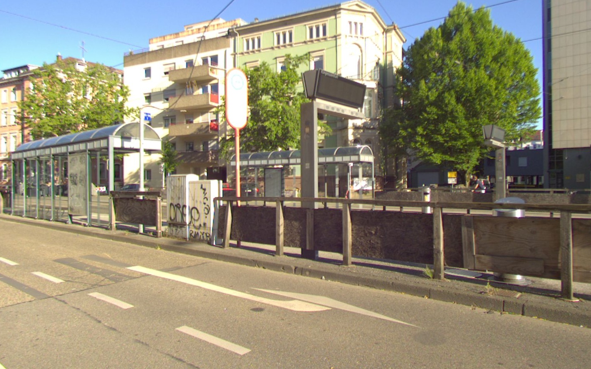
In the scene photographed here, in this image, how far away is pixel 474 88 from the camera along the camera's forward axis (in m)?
28.2

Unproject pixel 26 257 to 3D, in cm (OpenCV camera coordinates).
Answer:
(-533, 140, 810)

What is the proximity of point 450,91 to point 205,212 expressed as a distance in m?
24.3

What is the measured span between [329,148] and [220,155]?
448 inches

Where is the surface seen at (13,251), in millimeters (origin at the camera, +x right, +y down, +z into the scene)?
(-6063, 1399, 8768)

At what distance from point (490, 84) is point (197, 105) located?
25815 mm

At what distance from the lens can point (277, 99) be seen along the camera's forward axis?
106 ft

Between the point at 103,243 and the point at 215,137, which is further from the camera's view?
the point at 215,137

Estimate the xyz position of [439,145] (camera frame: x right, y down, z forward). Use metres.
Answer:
(10.66, -2.80, 31.25)

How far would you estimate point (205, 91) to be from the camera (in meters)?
43.0

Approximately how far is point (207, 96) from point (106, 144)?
2949 centimetres

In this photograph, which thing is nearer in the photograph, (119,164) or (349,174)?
(349,174)

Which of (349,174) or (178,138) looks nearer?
(349,174)

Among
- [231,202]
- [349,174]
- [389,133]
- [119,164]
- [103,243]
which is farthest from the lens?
[119,164]

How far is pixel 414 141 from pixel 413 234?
29335 mm

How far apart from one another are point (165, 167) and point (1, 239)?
27737mm

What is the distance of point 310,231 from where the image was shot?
7011 millimetres

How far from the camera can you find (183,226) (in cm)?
919

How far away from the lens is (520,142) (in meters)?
34.2

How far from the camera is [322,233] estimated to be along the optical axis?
6886 millimetres

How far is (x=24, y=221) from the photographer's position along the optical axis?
47.8 ft

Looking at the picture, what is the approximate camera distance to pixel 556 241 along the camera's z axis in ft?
15.8

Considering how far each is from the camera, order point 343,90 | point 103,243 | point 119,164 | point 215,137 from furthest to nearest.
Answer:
1. point 119,164
2. point 215,137
3. point 103,243
4. point 343,90
